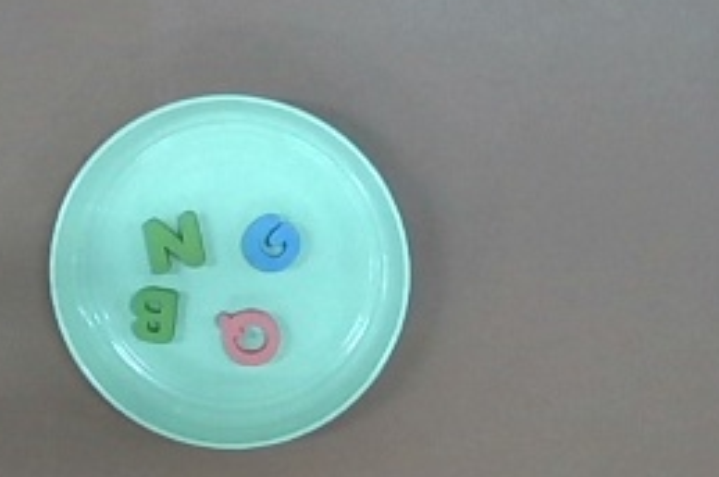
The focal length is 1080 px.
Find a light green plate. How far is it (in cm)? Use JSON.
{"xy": [231, 262], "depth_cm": 61.1}
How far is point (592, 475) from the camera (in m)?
0.629
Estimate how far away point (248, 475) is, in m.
0.634
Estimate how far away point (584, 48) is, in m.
0.593
